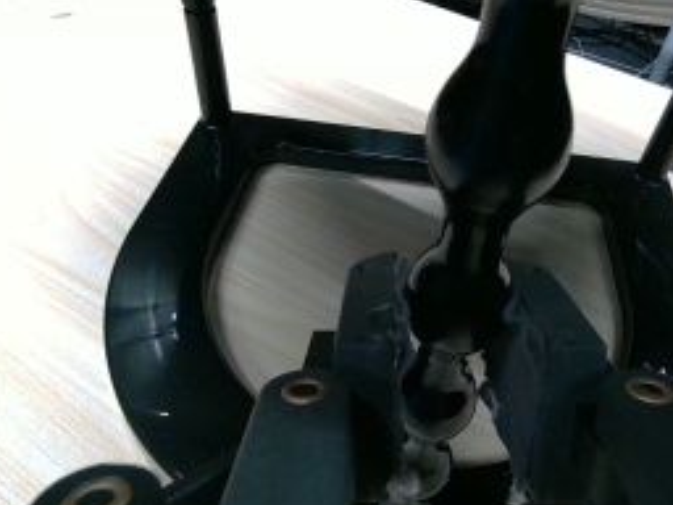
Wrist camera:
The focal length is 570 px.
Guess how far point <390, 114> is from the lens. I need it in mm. 368
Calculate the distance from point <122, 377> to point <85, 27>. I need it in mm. 319
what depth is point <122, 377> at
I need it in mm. 218
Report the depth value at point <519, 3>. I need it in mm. 66
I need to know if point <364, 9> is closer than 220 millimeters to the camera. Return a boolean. false
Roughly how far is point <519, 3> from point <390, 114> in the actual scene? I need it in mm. 308
